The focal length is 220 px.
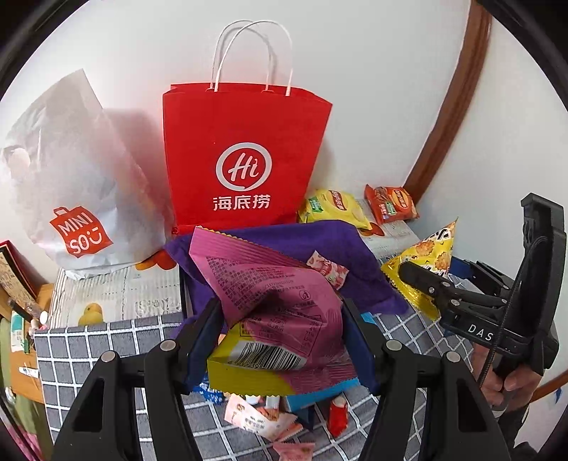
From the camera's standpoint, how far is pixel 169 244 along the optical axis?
0.321 m

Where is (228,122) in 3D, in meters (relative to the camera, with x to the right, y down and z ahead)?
(-0.067, -0.159, 0.241)

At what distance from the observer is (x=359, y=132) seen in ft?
1.426

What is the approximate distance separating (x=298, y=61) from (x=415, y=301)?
0.394 meters

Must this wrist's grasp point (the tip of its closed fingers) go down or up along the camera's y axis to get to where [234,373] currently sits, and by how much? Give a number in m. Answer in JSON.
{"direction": "down", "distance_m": 0.024}

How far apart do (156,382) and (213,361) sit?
0.038 metres

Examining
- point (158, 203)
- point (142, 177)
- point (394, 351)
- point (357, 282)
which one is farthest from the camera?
point (357, 282)

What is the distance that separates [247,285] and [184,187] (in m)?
0.254

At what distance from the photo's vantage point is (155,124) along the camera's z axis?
27.5cm

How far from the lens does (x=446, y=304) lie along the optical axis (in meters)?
0.109

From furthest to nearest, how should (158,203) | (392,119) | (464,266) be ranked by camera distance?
(392,119) > (158,203) > (464,266)

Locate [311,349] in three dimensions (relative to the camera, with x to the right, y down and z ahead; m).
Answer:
(0.015, 0.050, 0.099)

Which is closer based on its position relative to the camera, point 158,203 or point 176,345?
point 176,345

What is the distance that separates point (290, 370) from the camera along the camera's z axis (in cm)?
9.9

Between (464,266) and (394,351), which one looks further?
(464,266)

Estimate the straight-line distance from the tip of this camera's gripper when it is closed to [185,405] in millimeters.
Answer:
213

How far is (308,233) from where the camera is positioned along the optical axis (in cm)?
42.7

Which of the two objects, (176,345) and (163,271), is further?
(163,271)

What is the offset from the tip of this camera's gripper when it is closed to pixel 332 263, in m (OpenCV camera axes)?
(0.091, -0.006, 0.245)

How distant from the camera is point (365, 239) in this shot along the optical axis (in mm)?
481

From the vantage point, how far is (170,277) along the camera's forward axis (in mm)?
329

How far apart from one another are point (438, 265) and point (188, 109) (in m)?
0.311

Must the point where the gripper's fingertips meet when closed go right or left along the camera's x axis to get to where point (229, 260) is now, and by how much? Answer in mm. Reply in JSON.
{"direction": "left", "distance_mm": 27}

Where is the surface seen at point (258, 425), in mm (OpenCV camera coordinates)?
(-25, 199, 182)

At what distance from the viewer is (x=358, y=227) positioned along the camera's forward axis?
491 millimetres

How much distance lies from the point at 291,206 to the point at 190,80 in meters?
0.286

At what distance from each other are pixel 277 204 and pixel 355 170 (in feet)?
0.922
